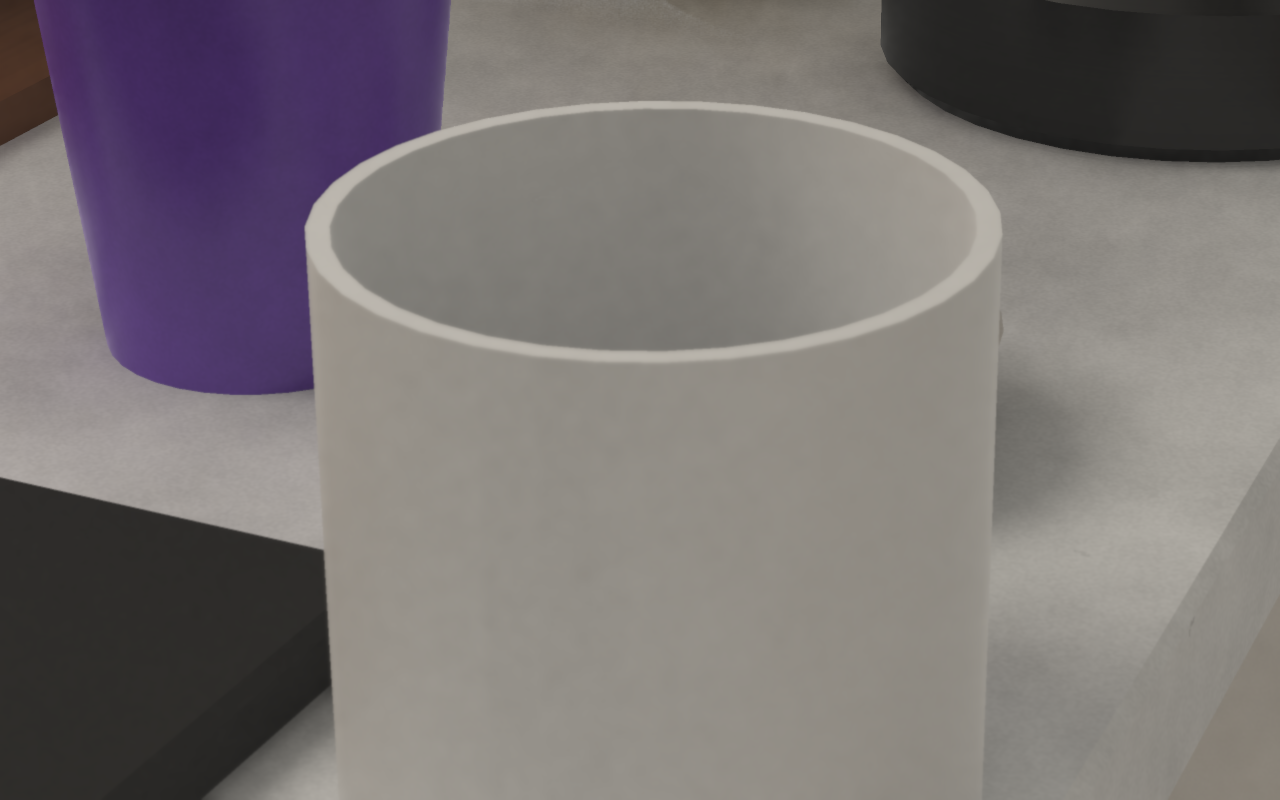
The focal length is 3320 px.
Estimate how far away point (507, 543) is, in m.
0.381
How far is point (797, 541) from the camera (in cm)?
38.0
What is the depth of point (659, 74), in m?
0.694
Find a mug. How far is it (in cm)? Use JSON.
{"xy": [657, 488], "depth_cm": 37.4}
